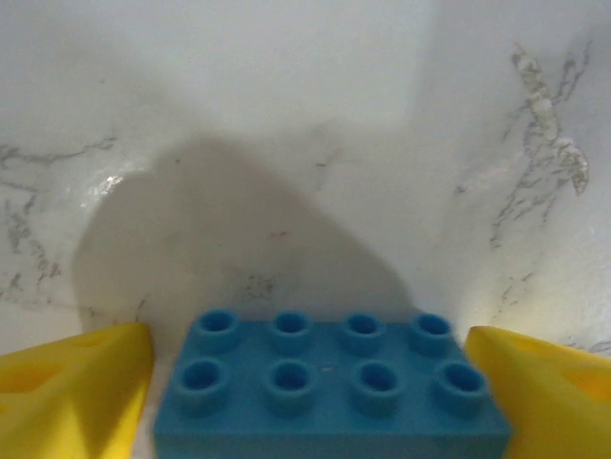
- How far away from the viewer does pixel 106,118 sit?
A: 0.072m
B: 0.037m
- A: 0.072m
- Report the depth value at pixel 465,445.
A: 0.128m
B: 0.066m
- B: 0.066m
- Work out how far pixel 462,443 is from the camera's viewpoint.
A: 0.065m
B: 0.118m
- A: 0.065m
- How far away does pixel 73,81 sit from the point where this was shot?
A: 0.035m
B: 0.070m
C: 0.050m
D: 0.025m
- B: 0.070m
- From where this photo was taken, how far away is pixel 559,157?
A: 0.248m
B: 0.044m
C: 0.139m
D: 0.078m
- D: 0.078m
